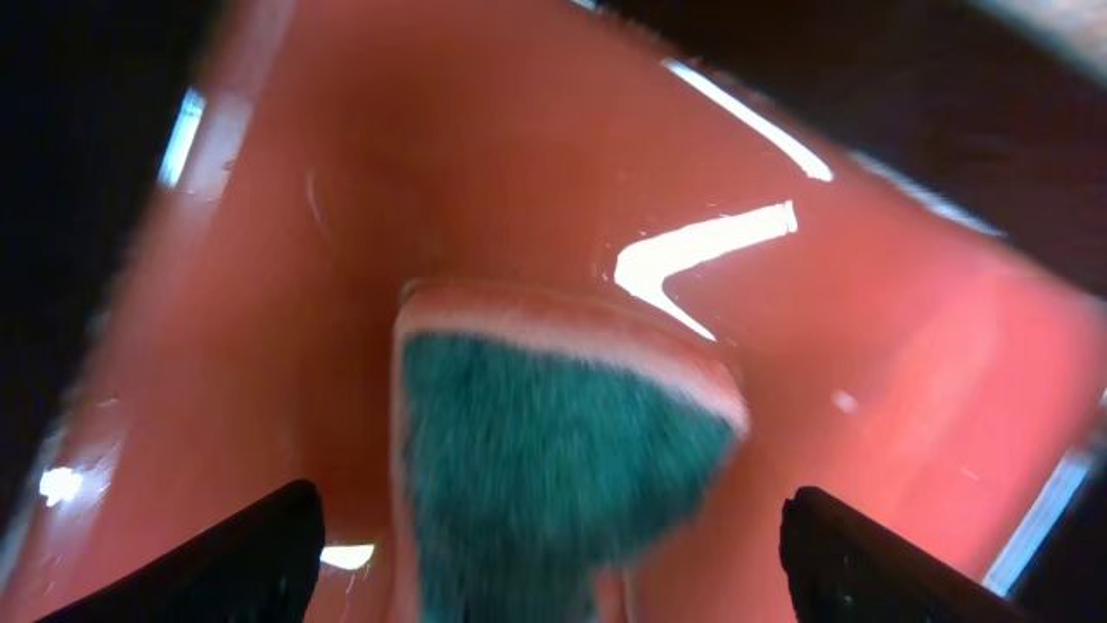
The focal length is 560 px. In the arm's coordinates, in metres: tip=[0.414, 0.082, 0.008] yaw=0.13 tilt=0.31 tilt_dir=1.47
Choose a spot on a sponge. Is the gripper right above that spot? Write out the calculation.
Sponge: at (571, 417)
Spot straight below the gripper: (549, 512)
Error right in the image ≈ 0.003 m
Error up in the image ≈ 0.021 m
Image right, in the arm's axes = (cos(yaw), sin(yaw)) = (cos(0.13), sin(0.13)) = (0.992, 0.130)
Image up, in the arm's axes = (-sin(yaw), cos(yaw)) = (-0.130, 0.992)
Move = error right × image right + error up × image up = 0.003 × (0.992, 0.130) + 0.021 × (-0.130, 0.992) = (0.000, 0.021) m
Goal = tip + move = (0.414, 0.082) + (0.000, 0.021) = (0.414, 0.103) m
Length of the move = √(0.000² + 0.021²) = 0.021 m
Lined up (within 0.02 m)? 0.021 ≥ 0.02, so no
